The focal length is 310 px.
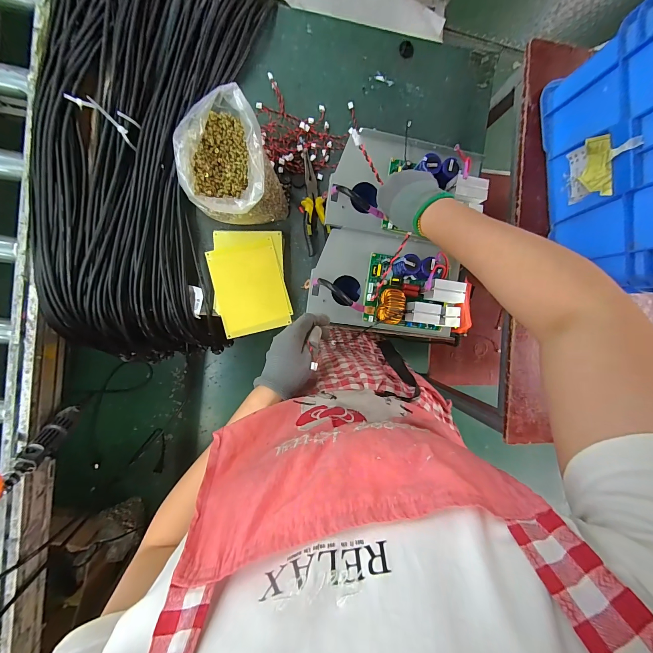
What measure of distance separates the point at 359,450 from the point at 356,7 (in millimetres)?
1516

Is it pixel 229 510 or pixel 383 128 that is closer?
pixel 229 510

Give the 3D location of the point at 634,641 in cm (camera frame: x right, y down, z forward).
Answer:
(11.9, 12.2, 11.6)

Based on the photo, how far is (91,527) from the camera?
3.658 ft

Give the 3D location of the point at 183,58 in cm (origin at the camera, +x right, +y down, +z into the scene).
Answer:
(-25.1, -47.1, 54.2)

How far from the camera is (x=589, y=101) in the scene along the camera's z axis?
0.511m

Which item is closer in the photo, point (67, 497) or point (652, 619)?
point (652, 619)

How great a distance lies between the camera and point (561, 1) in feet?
4.744

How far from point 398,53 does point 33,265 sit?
2.616ft

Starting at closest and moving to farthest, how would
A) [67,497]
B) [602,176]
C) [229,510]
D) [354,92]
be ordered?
1. [229,510]
2. [602,176]
3. [354,92]
4. [67,497]

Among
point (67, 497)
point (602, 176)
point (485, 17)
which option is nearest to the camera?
point (602, 176)

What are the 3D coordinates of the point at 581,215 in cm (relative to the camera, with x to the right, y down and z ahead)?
(45.7, -19.8, 54.7)

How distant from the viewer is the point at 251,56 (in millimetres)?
579

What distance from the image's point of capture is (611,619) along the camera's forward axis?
122mm

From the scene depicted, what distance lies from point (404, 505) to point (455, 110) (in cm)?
75.5

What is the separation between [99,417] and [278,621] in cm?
143.0

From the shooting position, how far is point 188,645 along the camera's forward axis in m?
0.163

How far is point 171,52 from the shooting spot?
0.543 metres

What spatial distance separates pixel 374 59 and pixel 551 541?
790mm

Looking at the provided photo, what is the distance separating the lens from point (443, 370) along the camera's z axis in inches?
43.06

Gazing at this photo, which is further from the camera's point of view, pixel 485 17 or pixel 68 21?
pixel 485 17

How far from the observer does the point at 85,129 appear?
0.532 meters

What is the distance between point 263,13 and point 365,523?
0.826m
